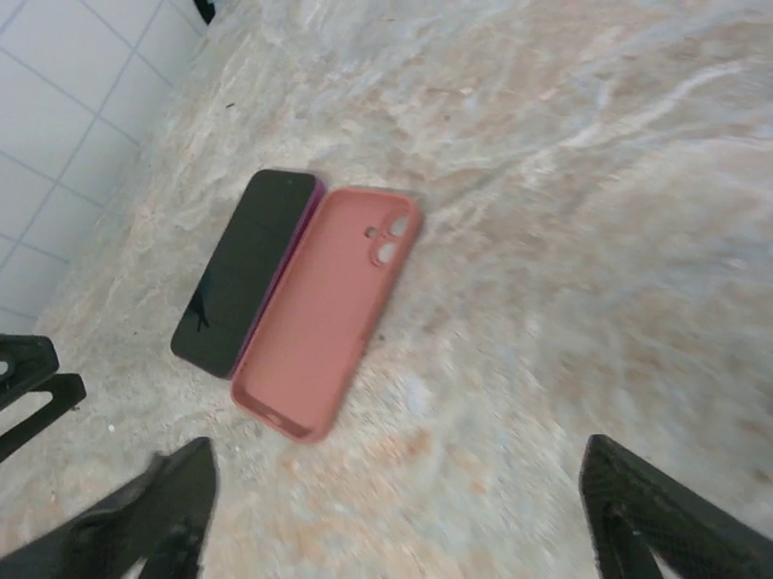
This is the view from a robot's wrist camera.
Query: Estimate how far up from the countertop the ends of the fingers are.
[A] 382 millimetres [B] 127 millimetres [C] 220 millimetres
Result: [B]
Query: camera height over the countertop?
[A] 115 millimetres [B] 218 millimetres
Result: [B]
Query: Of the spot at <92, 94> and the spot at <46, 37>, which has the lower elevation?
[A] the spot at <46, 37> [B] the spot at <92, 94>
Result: [B]
